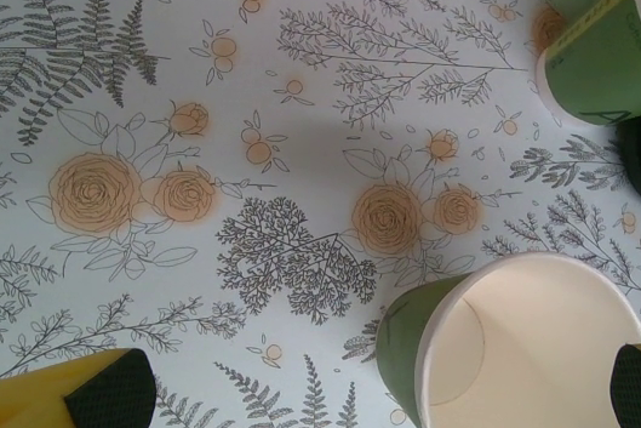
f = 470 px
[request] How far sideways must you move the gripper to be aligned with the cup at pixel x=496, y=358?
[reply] Right: 6.4 centimetres.
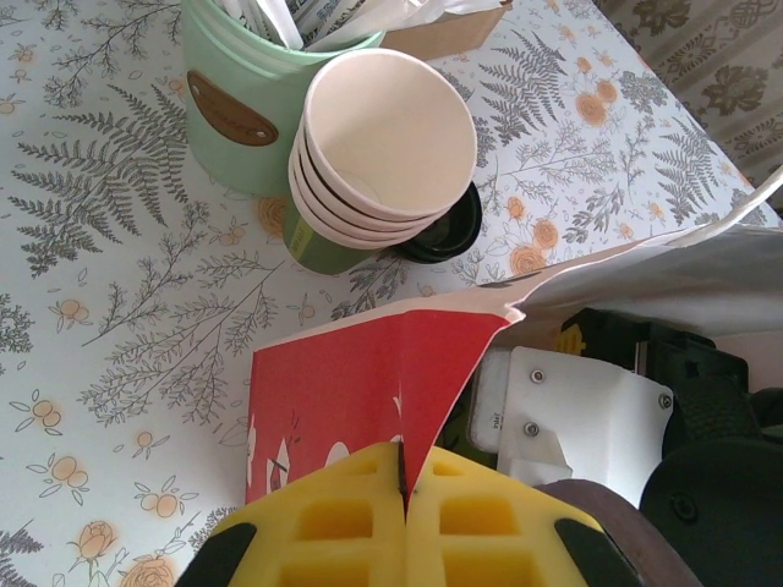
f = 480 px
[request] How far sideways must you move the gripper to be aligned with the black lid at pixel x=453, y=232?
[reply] Right: 4.4 centimetres.
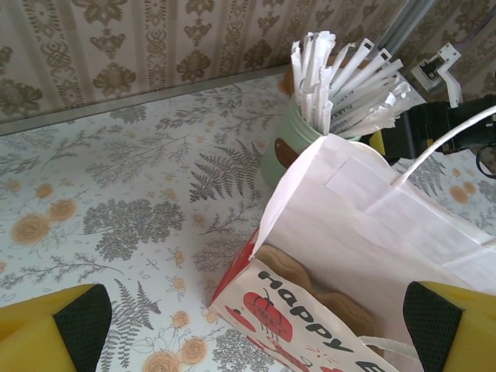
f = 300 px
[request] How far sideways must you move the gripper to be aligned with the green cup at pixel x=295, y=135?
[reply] Right: 5.5 centimetres.
